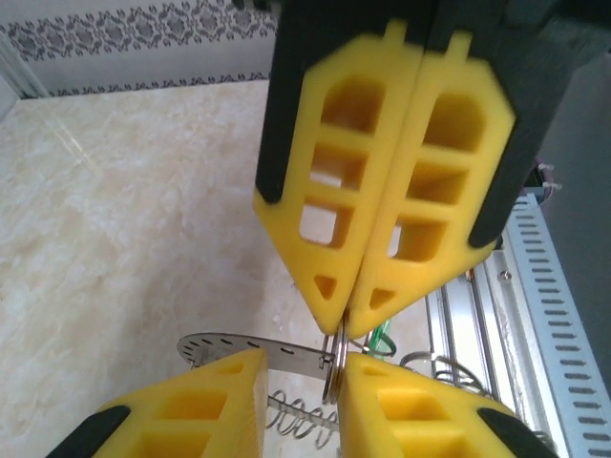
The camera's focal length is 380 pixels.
What's the depth of the perforated silvery strip at pixel (579, 393) in this frame? Report lengths in m.
Answer:
0.294 metres.
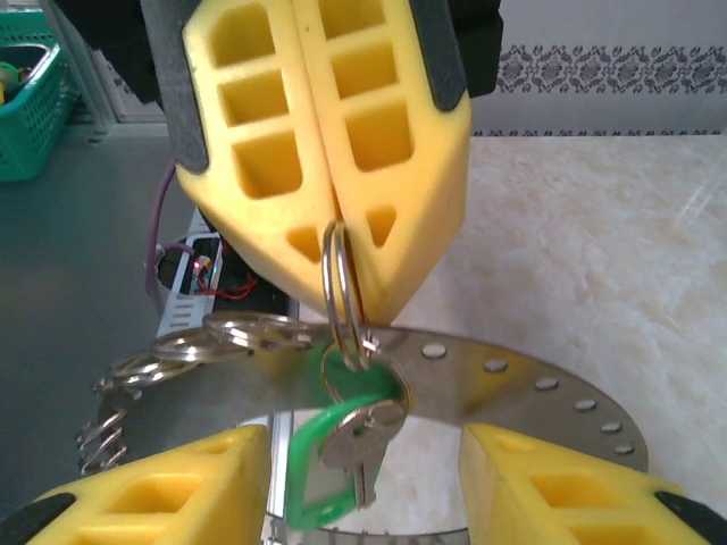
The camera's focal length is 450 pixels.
What's the depth of the key at pixel (354, 447) in this frame? Report lengths in m.
Answer:
0.092 metres.
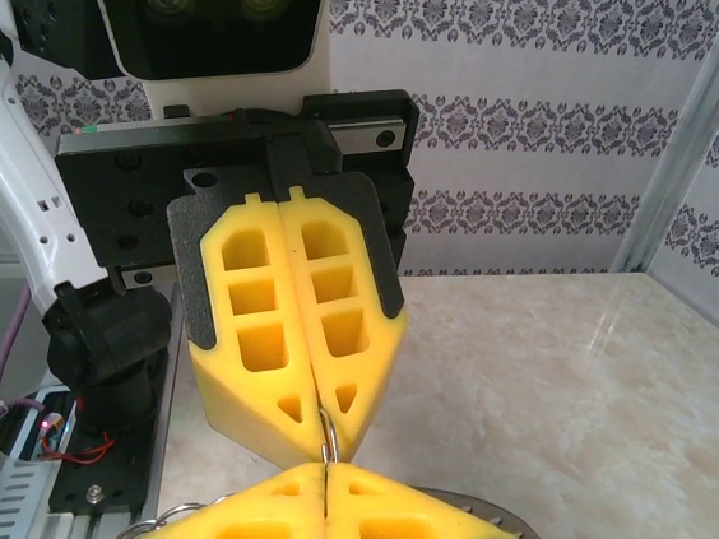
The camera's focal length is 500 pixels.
What's the depth of the perforated metal disc in this frame? Report lengths in m.
Answer:
0.407 metres.
